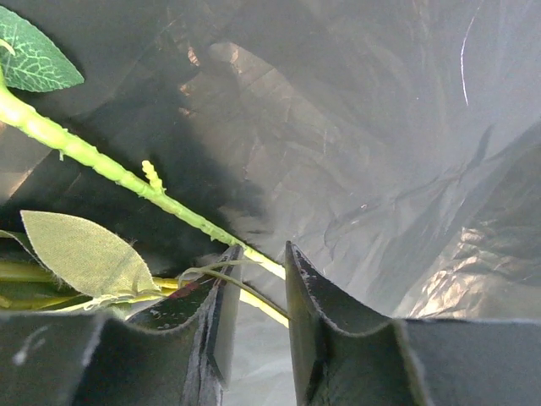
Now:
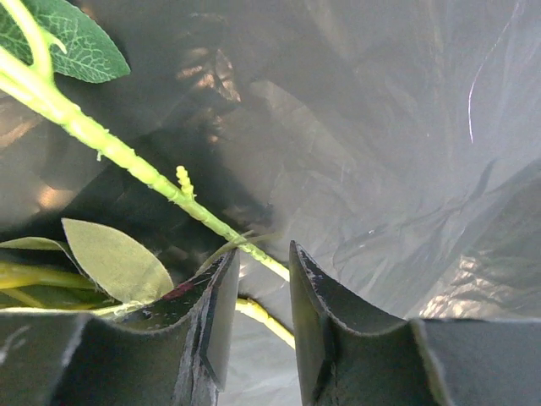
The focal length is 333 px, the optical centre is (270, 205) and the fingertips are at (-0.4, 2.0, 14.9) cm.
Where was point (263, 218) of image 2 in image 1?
[240, 195]
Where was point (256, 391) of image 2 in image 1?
[255, 377]
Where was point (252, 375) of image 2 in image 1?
[250, 361]
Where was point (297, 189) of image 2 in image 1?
[276, 163]
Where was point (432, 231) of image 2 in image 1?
[429, 203]
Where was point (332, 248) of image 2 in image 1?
[322, 225]
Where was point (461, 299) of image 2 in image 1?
[466, 272]
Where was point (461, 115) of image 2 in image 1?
[453, 75]
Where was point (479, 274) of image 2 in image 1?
[483, 246]
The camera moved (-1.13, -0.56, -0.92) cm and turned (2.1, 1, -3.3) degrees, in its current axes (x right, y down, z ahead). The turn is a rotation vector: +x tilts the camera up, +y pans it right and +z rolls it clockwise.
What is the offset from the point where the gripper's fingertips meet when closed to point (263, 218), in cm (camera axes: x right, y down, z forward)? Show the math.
In image 1: (240, 195)
Lens distortion: small
With the camera's turn undone = (240, 195) rotated by (-2.1, -1, 3.3) degrees = (234, 205)
Parallax in x = 234 − 263 = -29 px
Pixels from centre = 234 − 270 = -36 px
Depth = (focal length × move right − pixels from centre × move ahead) / parallax = (333 × (-1.13) − (-36) × (-0.92)) / (-29) = (-376.29 − 33.12) / (-29) = -409.41 / (-29) = 14.1 cm
Right of the camera = (x − centre x) × depth / focal length = (263 − 270) × 14.1 / 333 = -0.3 cm
Down from the camera = (y − centre y) × depth / focal length = (218 − 205) × 14.1 / 333 = 0.6 cm
Offset = (right, down, depth) − fingertips = (-0.3, 0.6, 14.1) − (-0.4, 2.0, 14.9) = (0.1, -1.4, -0.8) cm
Is that point where the fingertips would close? maybe
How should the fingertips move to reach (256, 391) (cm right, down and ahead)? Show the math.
In image 1: (255, 377)
Lens distortion: small
With the camera's turn undone = (255, 377) rotated by (-2.1, -1, 3.3) degrees = (238, 392)
Parallax in x = 238 − 256 = -18 px
Pixels from centre = 238 − 270 = -32 px
Depth = (focal length × move right − pixels from centre × move ahead) / parallax = (333 × (-1.13) − (-32) × (-0.92)) / (-18) = (-376.29 − 29.44) / (-18) = -405.73 / (-18) = 22.5 cm
Right of the camera = (x − centre x) × depth / focal length = (256 − 270) × 22.5 / 333 = -0.9 cm
Down from the camera = (y − centre y) × depth / focal length = (391 − 205) × 22.5 / 333 = 12.6 cm
Offset = (right, down, depth) − fingertips = (-0.9, 12.6, 22.5) − (-0.4, 2.0, 14.9) = (-0.5, 10.6, 7.6) cm
Is that point where the fingertips would close? no
